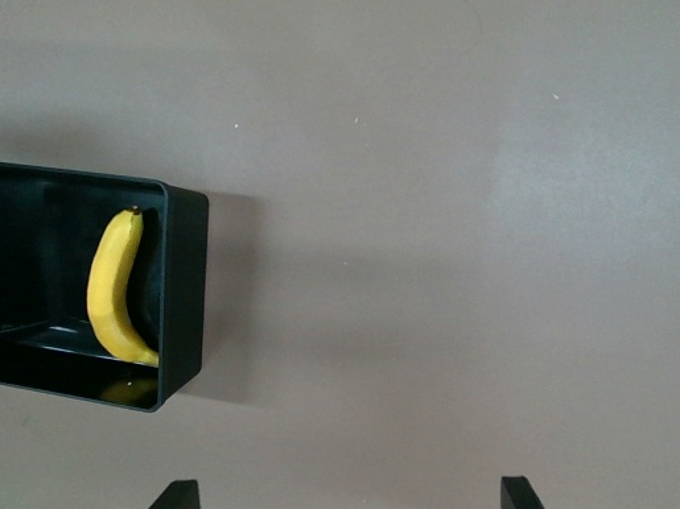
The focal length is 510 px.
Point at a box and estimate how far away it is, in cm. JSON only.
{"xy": [33, 223], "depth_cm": 63.3}
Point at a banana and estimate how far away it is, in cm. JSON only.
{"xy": [115, 332], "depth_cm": 58.3}
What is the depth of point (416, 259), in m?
0.563
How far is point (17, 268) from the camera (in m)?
0.646
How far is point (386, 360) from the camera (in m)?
0.588
